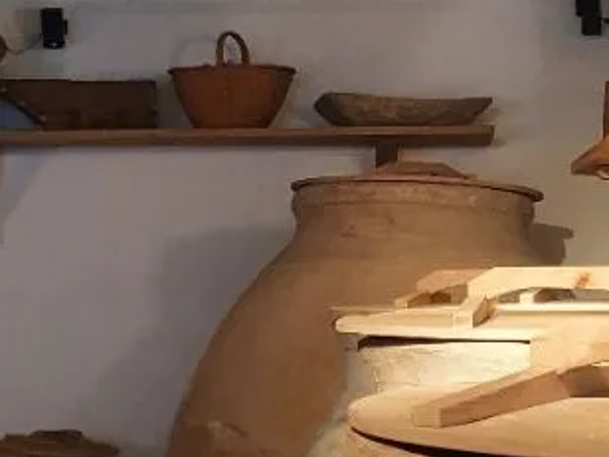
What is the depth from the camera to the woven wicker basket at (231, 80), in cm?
395.9
